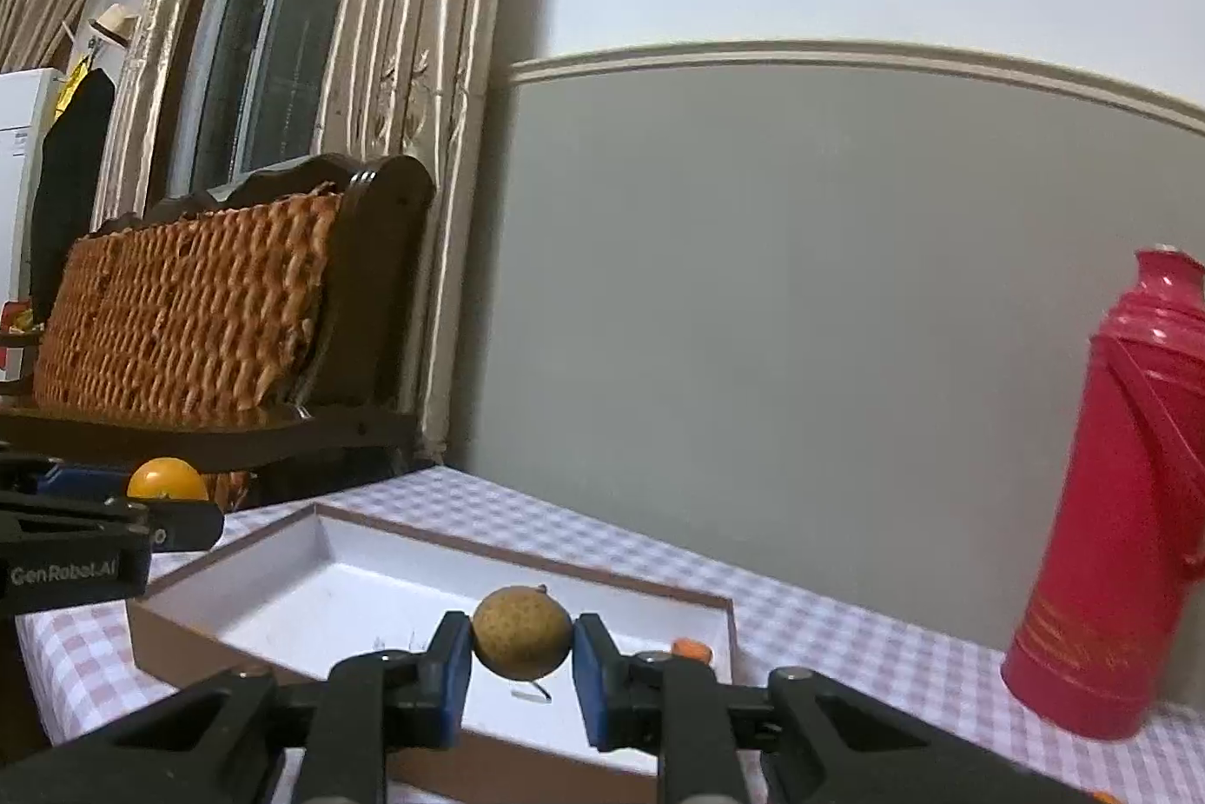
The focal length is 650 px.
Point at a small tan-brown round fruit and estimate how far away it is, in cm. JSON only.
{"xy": [520, 628], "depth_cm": 13.1}
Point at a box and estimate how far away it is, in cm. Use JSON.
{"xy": [327, 585], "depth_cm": 45.9}
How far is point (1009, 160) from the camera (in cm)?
41.7
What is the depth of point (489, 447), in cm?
84.3
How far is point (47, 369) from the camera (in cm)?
132.0
